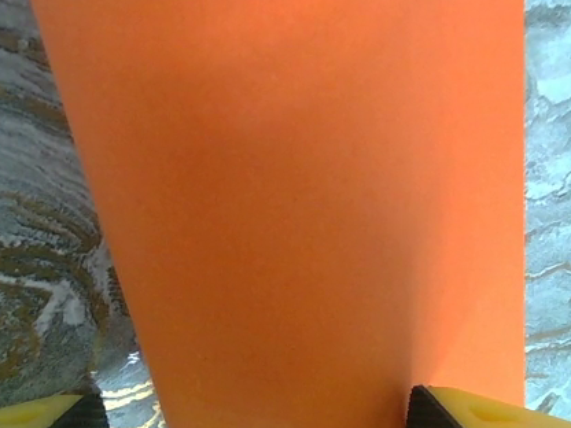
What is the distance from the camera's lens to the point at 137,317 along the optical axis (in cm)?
8.7

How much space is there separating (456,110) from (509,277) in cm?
4.4

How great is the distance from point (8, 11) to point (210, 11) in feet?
0.086

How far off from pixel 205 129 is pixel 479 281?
0.069 m

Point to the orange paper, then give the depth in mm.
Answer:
[293, 158], 84 mm

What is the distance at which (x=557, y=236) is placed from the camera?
4.97 inches

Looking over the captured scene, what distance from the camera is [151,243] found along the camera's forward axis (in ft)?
0.265

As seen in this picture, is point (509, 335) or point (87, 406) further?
point (509, 335)

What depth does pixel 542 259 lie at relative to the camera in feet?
0.415

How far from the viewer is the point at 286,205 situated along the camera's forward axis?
0.085 meters

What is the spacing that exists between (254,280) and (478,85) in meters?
0.053

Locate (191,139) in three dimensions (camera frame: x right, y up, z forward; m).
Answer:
(-0.014, 0.011, 0.076)

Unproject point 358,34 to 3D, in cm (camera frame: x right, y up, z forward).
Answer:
(1.1, 2.7, 8.2)

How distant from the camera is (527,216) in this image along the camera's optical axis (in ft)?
0.393

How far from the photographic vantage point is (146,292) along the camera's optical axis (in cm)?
8.4

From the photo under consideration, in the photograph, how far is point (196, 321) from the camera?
0.087 m

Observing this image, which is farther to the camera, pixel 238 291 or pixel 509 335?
pixel 509 335

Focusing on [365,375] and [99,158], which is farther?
[365,375]
